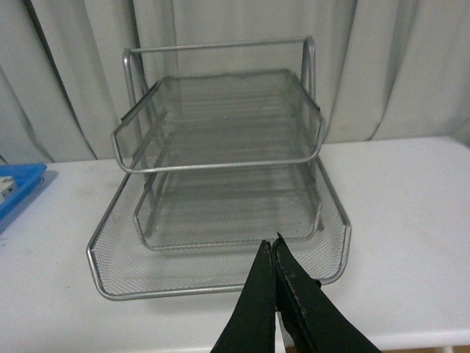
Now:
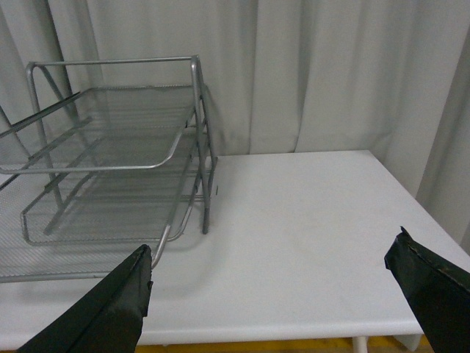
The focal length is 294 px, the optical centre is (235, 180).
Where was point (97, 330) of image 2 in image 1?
on the gripper
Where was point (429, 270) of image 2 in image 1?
on the gripper
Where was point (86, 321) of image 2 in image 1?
on the gripper
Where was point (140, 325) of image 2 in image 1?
on the gripper
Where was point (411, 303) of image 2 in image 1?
on the gripper
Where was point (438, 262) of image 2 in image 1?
on the gripper
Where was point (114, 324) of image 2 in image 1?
on the gripper
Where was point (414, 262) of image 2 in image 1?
on the gripper
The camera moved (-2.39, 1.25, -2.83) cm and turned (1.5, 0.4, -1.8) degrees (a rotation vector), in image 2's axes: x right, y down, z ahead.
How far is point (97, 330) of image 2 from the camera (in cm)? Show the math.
Same point in image 1: it moves with the camera, so can't triangulate
Depth ≈ 6.8 cm
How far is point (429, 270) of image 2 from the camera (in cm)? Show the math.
Same point in image 1: it moves with the camera, so can't triangulate
Depth ≈ 8.0 cm
